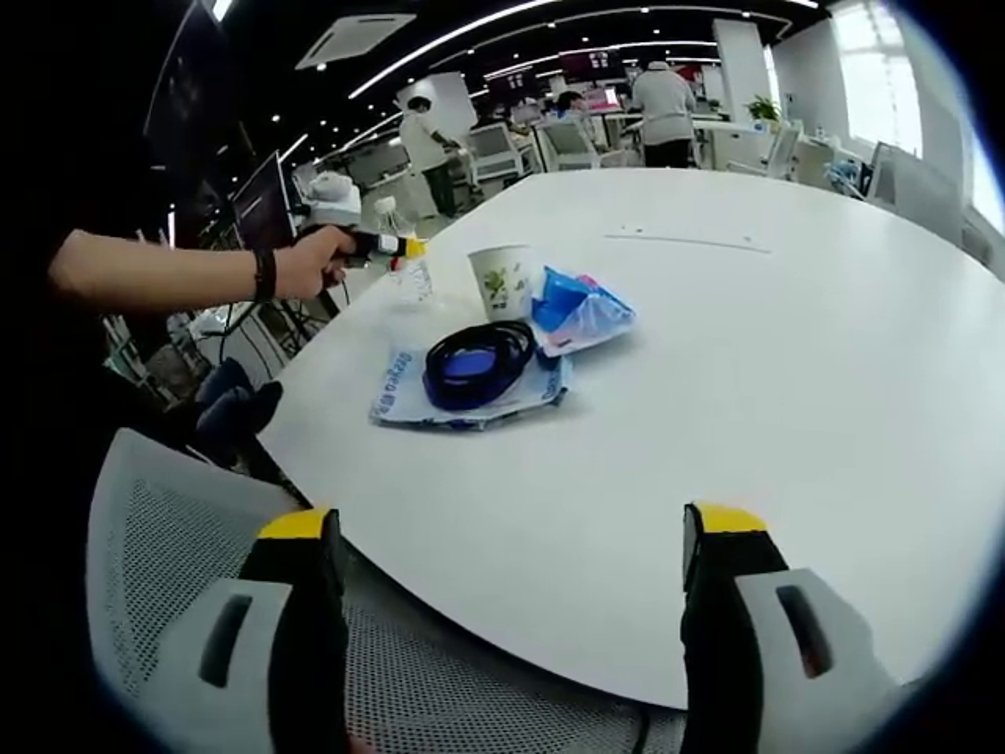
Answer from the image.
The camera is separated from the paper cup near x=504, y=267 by 33.5 cm.
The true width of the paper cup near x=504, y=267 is 6.1 cm.
